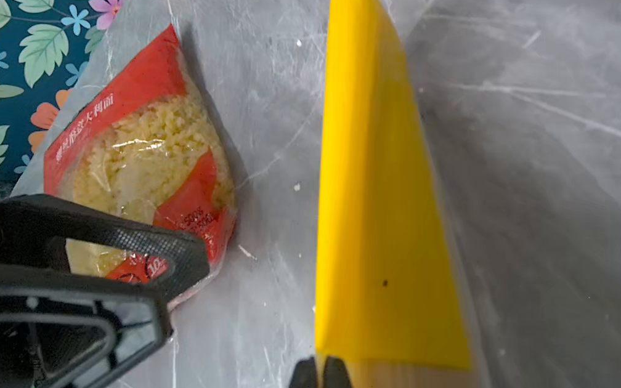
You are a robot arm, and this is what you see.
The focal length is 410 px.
pixel (x=342, y=136) to pixel (x=143, y=65) dist (cm)	27.0
depth difference (pixel (x=50, y=138) farther than pixel (x=143, y=65)) (cm)	14.0
depth of pixel (x=58, y=191) (cm)	33.9
pixel (x=342, y=136) distance to camera (cm)	13.1
estimated 3D distance, pixel (x=586, y=291) to pixel (x=261, y=382) (cm)	16.8
